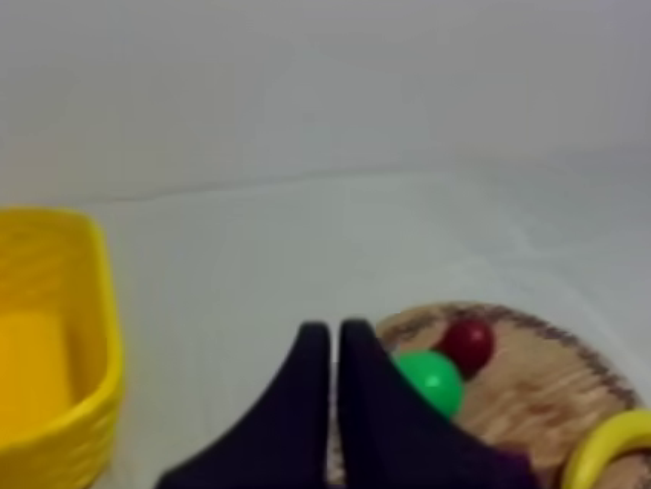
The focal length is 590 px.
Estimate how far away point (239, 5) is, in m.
0.614
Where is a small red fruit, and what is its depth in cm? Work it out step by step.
Pixel: (468, 340)
Endpoints: (450, 325), (487, 362)
Size in pixels = sqrt((487 - 450)^2 + (362 - 325)^2) = 52 px
Actual size: about 4.9 cm
Distance = focal length * actual size / size in pixels = 590 * 4.9 / 52 = 55.6 cm
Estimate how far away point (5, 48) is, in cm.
53.4
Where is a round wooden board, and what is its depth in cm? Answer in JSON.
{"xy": [546, 391], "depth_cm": 54.0}
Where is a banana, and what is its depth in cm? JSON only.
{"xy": [639, 428], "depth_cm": 46.2}
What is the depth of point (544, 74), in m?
0.841
